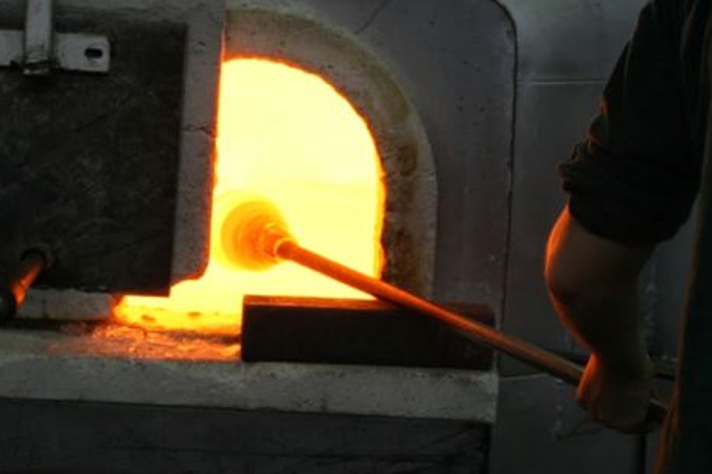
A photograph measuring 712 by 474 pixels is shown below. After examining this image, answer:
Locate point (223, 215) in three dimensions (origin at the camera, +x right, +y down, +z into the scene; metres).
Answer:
(-0.18, -0.03, 2.33)

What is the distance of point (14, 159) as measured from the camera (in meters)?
1.90

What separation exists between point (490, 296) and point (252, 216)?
0.35 meters

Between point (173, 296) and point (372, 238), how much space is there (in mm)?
302

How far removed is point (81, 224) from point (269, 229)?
376 millimetres

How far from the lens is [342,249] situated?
254 centimetres

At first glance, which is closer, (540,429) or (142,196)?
(142,196)

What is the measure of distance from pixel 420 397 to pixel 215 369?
238 mm

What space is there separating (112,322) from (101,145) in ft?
0.84

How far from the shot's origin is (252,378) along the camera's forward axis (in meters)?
1.93

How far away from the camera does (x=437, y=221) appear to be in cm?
213

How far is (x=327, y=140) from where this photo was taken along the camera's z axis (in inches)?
104

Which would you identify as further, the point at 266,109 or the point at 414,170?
the point at 266,109

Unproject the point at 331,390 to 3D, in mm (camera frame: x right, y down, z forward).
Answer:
(-28, 177, 1924)

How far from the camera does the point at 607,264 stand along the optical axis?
1.27 m

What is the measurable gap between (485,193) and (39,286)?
58 centimetres

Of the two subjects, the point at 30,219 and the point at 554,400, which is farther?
the point at 554,400

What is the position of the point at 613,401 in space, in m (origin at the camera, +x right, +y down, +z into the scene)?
(0.23, 0.15, 1.47)

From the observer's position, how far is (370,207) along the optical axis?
264 cm

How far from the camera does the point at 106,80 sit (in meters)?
1.90

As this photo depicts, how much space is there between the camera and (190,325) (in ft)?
6.80
